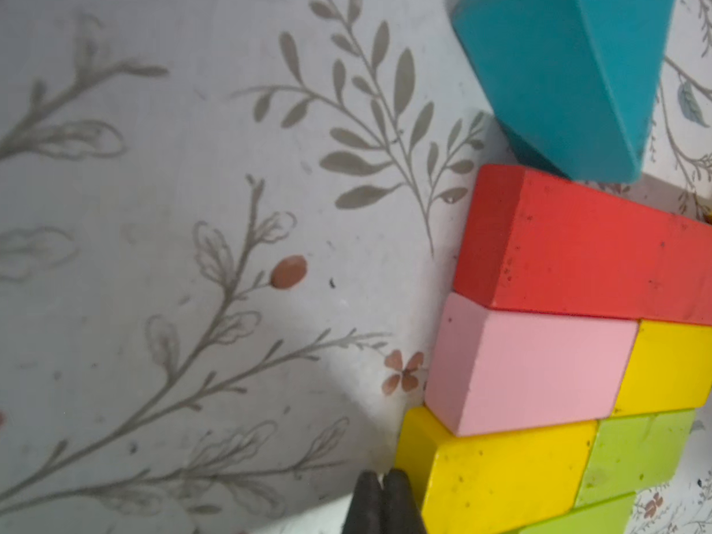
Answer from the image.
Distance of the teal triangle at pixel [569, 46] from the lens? 6.3 cm
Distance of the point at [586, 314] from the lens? 9.5 cm
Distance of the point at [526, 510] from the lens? 10.5 cm
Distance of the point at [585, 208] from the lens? 8.6 cm
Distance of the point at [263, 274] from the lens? 8.0 cm
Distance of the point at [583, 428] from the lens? 10.7 cm
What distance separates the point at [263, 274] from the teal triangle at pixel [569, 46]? 6.8 cm
